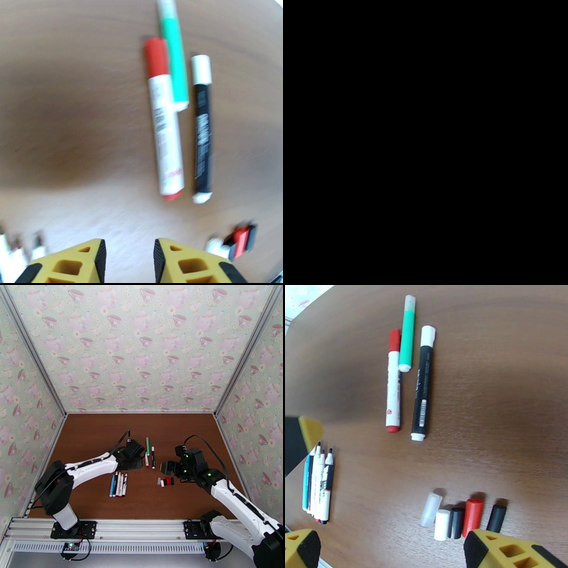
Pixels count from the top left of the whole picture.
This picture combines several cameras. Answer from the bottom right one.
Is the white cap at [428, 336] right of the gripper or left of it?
Right.
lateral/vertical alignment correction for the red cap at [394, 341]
Left by 0.005 metres, up by 0.095 metres.
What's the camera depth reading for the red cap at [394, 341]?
0.240 metres.
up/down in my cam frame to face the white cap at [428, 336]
Up.
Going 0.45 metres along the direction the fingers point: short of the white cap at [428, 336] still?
No.
